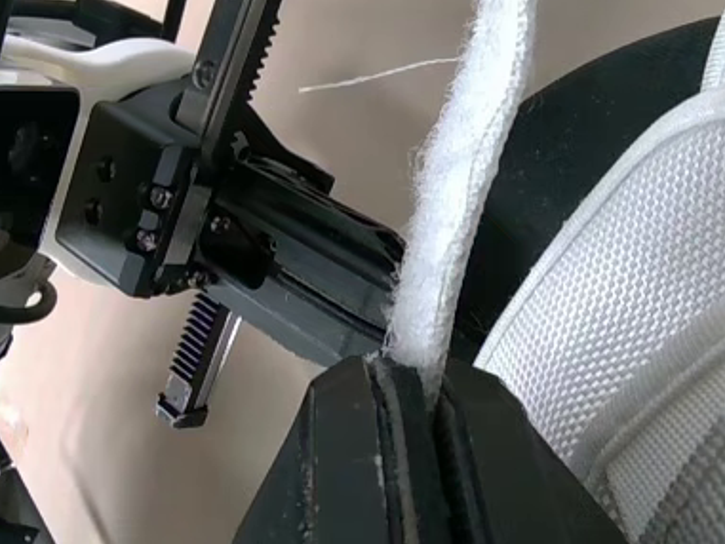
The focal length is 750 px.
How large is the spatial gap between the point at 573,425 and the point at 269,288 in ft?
0.276

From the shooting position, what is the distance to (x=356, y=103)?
243 millimetres

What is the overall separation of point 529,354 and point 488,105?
0.042 metres

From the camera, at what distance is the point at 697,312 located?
96mm

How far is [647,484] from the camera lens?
0.088 meters

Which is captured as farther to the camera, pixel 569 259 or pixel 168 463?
pixel 168 463

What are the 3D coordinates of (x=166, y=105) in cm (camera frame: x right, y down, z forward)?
(-4.7, -3.9, 17.6)

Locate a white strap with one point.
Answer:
(469, 134)

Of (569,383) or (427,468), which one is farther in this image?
(569,383)

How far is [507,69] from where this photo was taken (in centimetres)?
8.7

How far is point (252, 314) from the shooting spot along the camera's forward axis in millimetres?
174

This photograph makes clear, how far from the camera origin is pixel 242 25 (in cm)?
16.6

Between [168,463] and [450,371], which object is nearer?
[450,371]

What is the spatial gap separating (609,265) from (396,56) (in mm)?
139

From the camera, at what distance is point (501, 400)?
0.077 m

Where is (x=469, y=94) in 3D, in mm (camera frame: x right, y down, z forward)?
(13, -21, 90)

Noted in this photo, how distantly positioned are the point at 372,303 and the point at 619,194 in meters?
0.057

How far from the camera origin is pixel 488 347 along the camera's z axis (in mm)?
121
